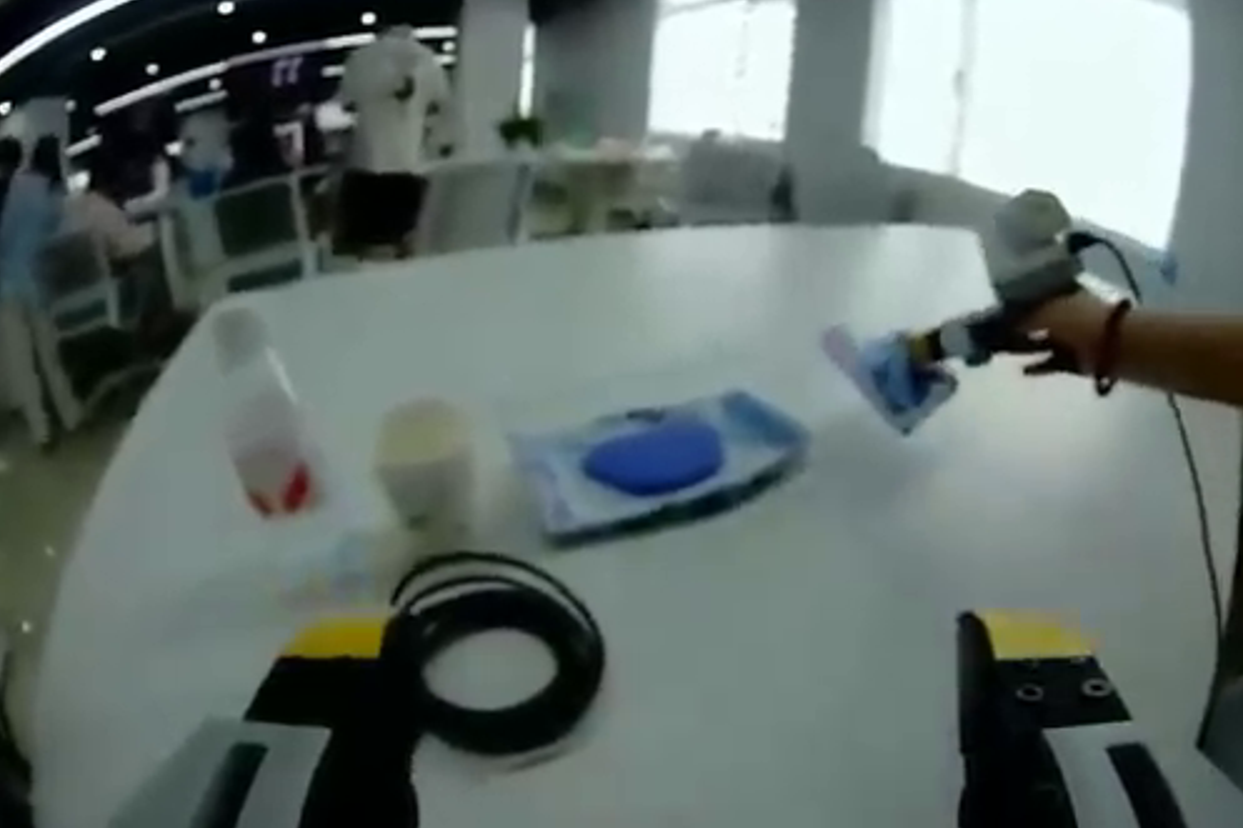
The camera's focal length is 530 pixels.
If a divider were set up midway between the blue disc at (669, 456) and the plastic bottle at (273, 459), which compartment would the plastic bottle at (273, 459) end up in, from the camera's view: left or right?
Left

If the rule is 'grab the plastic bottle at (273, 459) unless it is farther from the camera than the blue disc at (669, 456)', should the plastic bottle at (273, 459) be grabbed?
Yes

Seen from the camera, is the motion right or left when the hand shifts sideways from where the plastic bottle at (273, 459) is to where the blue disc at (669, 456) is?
Right

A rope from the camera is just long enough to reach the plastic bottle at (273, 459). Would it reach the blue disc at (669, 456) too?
No

